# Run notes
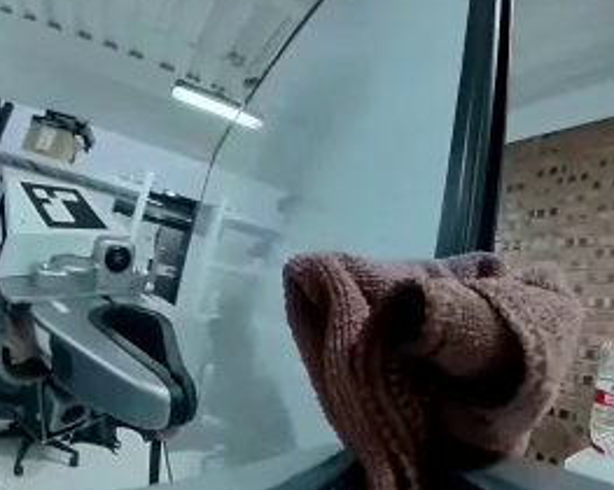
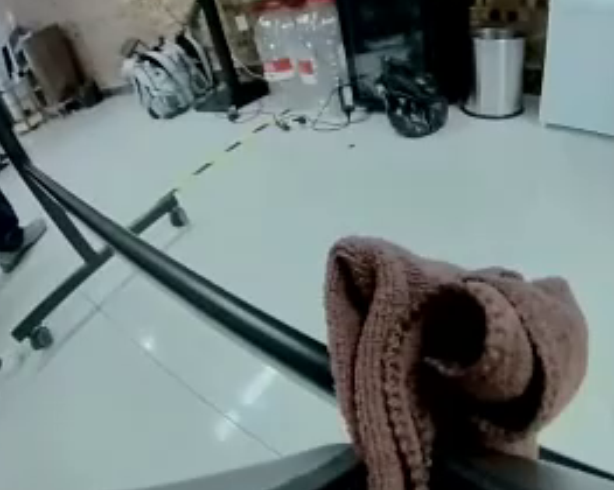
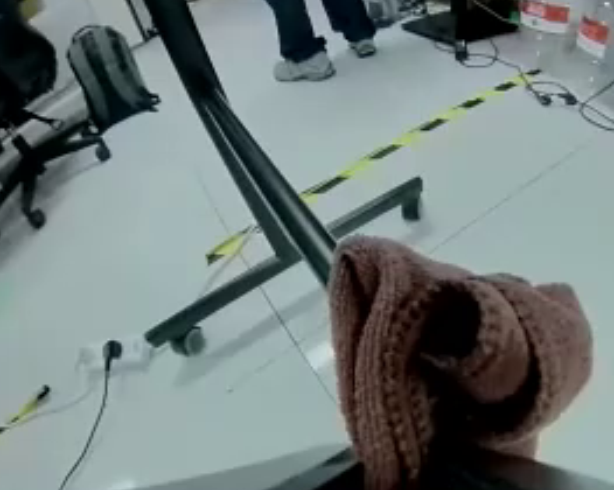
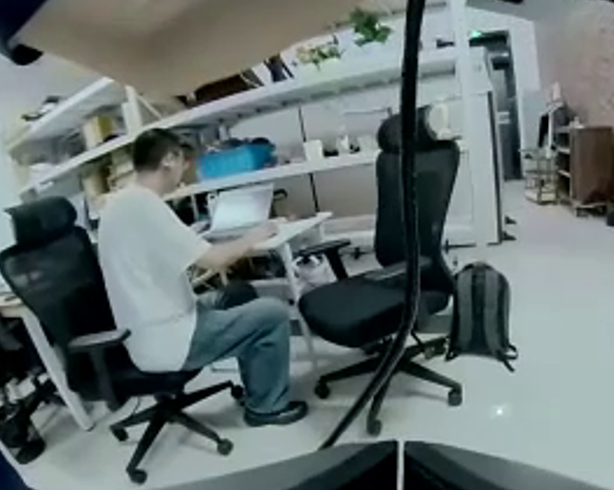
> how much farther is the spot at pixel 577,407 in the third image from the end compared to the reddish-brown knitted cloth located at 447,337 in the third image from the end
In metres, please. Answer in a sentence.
The spot at pixel 577,407 in the third image from the end is more remote from the camera than the reddish-brown knitted cloth located at 447,337 in the third image from the end by 0.28 m.
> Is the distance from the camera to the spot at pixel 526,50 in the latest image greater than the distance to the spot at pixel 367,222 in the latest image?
yes
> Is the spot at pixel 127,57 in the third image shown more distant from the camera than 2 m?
no
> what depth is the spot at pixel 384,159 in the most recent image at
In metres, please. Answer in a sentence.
The distance from the camera to the spot at pixel 384,159 in the most recent image is 1.53 m.
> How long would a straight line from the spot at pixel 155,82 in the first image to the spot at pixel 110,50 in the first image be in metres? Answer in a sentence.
Between the spot at pixel 155,82 in the first image and the spot at pixel 110,50 in the first image, the distance is 0.47 m.
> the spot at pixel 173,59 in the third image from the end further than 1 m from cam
yes
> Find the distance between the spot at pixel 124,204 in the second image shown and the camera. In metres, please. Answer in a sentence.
The camera sees the spot at pixel 124,204 in the second image shown at a depth of 1.34 m.
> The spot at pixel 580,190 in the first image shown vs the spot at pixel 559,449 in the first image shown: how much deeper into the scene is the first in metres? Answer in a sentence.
Taking the spot at pixel 559,449 in the first image shown as the reference, the spot at pixel 580,190 in the first image shown is farther away by 0.27 m.
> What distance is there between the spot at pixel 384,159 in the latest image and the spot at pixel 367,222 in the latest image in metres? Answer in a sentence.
A string stretched from the spot at pixel 384,159 in the latest image to the spot at pixel 367,222 in the latest image would measure 0.71 m.
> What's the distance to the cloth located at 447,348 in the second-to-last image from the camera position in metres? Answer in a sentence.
The distance between the lens and the cloth located at 447,348 in the second-to-last image is 0.09 m.
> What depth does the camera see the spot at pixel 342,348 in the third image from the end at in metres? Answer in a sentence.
The camera sees the spot at pixel 342,348 in the third image from the end at a depth of 0.10 m.
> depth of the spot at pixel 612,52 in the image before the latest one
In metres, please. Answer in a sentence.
The estimated depth of the spot at pixel 612,52 in the image before the latest one from the camera is 0.70 m.
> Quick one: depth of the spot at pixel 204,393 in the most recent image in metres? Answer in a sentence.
Looking through the camera, the spot at pixel 204,393 in the most recent image is about 1.64 m away.
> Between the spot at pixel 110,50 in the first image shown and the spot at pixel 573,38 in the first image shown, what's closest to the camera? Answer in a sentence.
Out of the spot at pixel 110,50 in the first image shown and the spot at pixel 573,38 in the first image shown, closest to the camera is the spot at pixel 573,38 in the first image shown.
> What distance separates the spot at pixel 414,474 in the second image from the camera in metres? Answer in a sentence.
The distance from the camera to the spot at pixel 414,474 in the second image comes out to 0.08 m.
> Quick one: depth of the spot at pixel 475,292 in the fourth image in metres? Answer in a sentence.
The photo places the spot at pixel 475,292 in the fourth image at a depth of 1.50 m.
